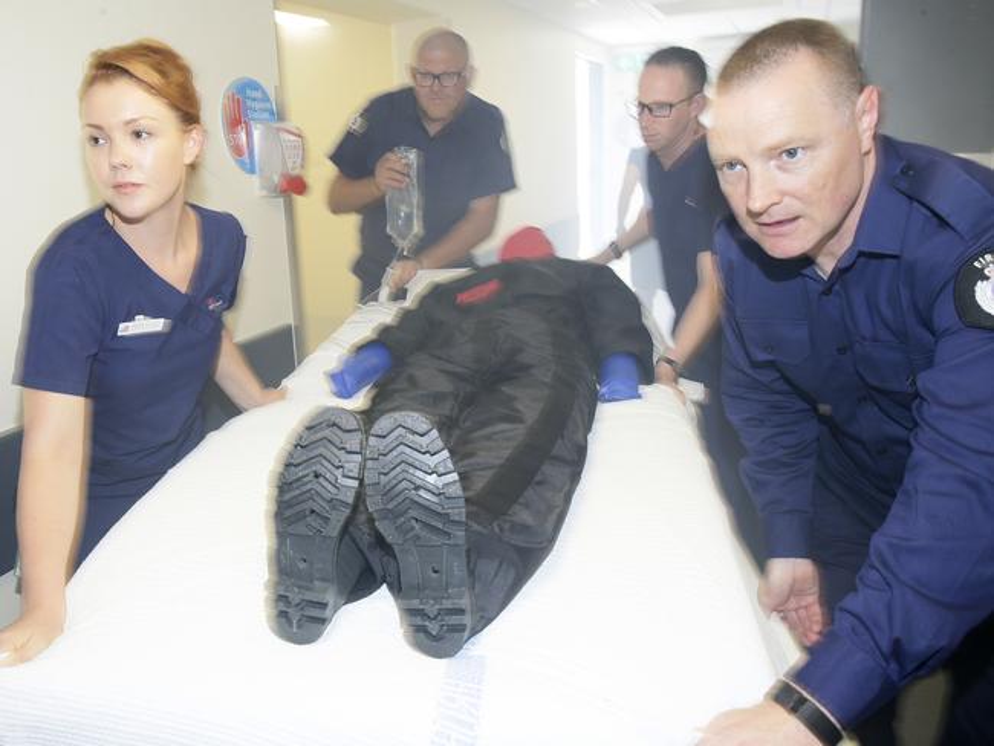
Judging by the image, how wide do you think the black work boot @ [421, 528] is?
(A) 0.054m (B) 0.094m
B
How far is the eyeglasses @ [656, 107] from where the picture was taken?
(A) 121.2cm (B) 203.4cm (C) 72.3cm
B
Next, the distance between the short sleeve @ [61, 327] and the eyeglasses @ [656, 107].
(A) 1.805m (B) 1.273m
B
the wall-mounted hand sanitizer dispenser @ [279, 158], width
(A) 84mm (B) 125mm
B
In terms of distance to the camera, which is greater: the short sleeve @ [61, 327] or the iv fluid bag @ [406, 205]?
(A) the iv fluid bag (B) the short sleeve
A
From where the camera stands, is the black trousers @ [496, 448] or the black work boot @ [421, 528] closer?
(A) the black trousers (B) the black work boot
B
